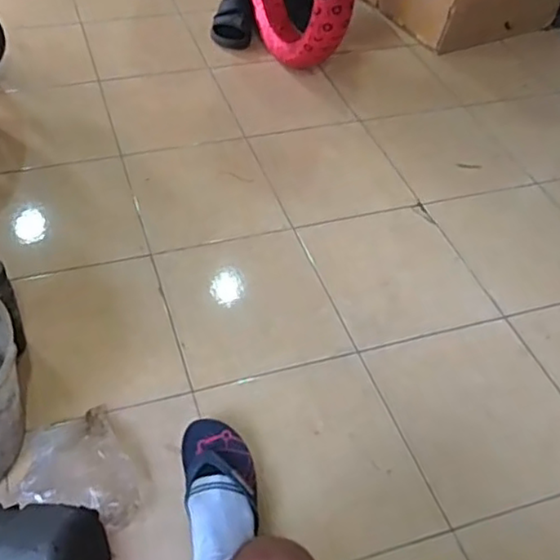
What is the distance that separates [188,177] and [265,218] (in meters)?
0.193

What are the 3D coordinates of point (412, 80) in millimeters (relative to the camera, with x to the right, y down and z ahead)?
(340, -521, 1660)

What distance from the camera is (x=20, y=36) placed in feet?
5.180

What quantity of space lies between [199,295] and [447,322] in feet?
1.463

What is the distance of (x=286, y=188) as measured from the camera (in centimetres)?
137.2

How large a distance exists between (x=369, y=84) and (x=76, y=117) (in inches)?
29.33

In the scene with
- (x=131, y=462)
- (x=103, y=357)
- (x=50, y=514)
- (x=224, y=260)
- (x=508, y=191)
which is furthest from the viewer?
(x=508, y=191)

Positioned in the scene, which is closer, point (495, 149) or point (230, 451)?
point (230, 451)

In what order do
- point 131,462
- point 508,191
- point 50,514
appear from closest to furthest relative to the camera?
point 50,514, point 131,462, point 508,191

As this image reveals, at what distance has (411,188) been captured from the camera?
1.446 m

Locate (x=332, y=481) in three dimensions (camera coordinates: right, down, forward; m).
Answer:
(0.071, 0.290, 1.010)

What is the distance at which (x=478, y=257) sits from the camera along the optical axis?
4.337 feet

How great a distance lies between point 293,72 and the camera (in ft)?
5.318

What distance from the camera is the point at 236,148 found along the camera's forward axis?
56.08 inches

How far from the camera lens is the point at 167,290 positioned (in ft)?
3.823

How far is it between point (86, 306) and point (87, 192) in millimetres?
288

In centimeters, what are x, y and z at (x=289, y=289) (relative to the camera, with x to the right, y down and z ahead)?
(1.3, 1.3, 122.0)

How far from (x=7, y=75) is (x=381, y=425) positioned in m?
1.161

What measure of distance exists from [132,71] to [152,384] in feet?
2.867

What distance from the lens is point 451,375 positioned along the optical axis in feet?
3.800

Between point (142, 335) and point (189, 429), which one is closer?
point (189, 429)

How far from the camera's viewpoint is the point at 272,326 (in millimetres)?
1167

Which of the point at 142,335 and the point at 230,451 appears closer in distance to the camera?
the point at 230,451
